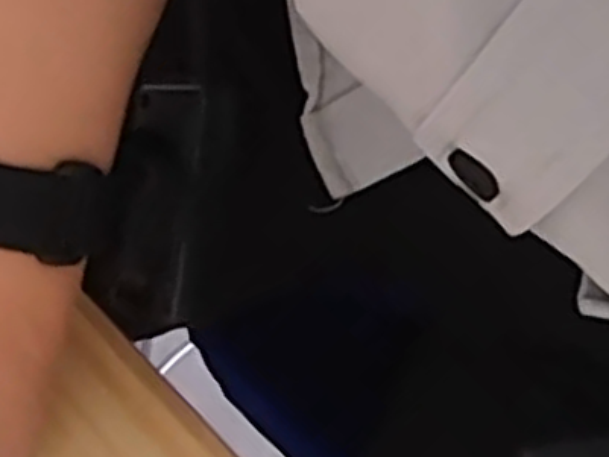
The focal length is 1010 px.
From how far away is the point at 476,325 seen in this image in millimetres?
415

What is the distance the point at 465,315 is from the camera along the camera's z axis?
41.7cm

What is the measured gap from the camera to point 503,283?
0.415m

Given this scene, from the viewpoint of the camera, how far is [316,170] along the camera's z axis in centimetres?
33.2
